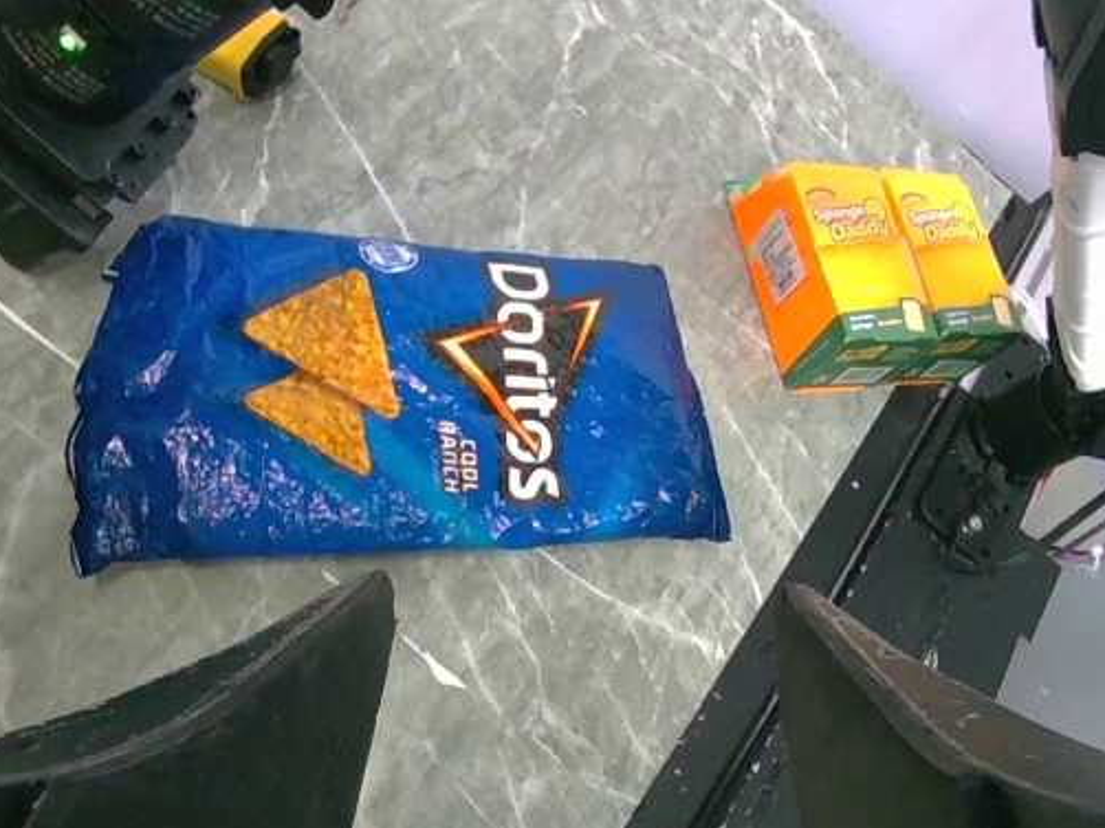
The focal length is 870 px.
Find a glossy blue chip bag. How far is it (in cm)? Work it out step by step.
Pixel: (296, 393)
Edge pixels: (78, 399), (685, 367)
Apparent size = √((685 − 78)² + (399 − 367)²) = 608 px
True size ≈ 29.1 cm
Distance = focal length × true size ÷ apparent size = 870 × 29.1 ÷ 608 = 41.6 cm
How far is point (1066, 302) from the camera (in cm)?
41.8
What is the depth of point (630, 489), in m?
0.439
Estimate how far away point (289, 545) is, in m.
0.381
